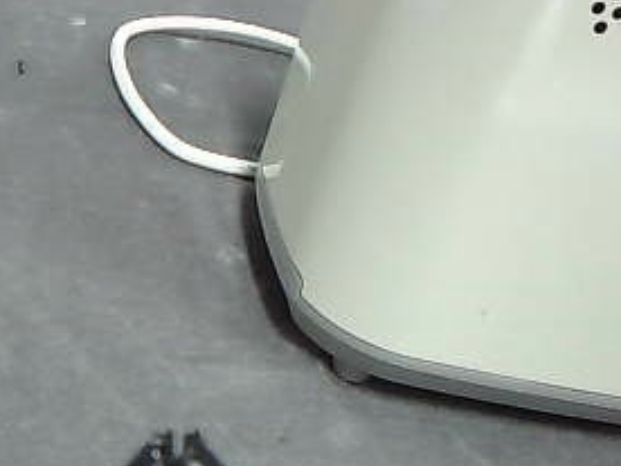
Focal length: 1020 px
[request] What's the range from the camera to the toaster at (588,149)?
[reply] Estimated at 31.1 cm.
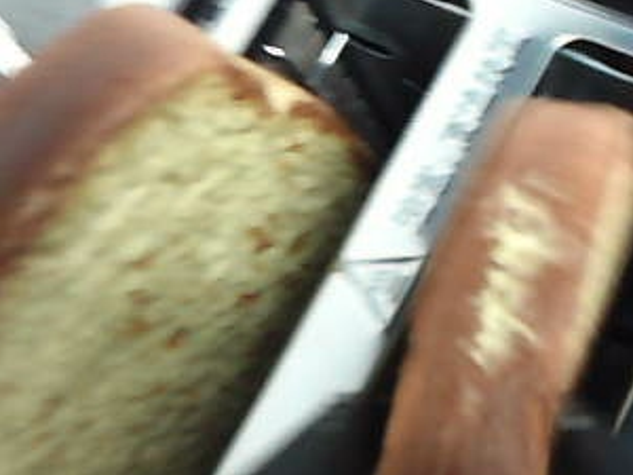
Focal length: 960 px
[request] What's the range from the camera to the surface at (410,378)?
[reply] Estimated at 10.9 cm.
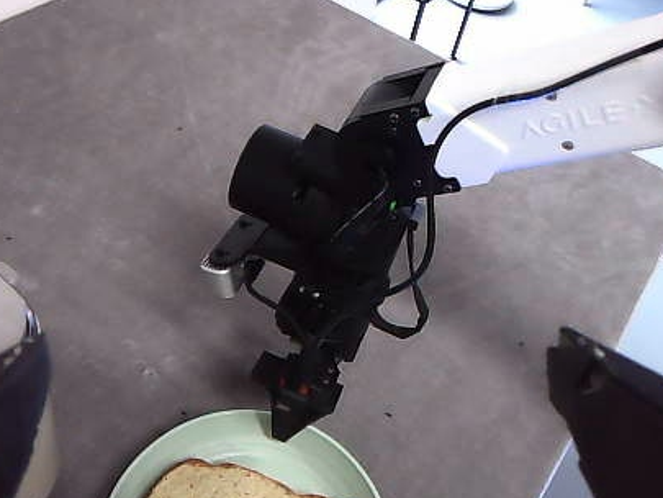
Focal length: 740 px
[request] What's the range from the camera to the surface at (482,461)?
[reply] Estimated at 61.6 cm.
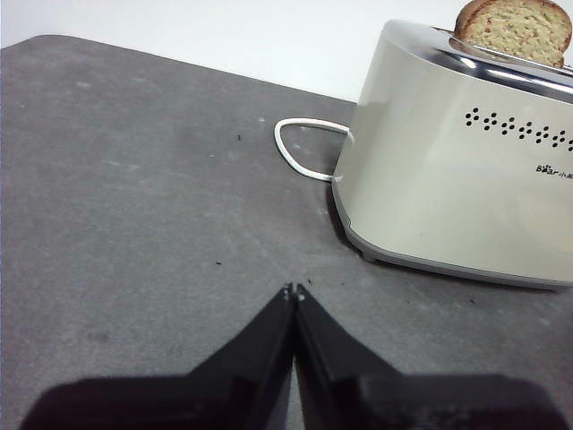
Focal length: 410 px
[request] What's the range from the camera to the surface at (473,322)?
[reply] Estimated at 33.5 cm.
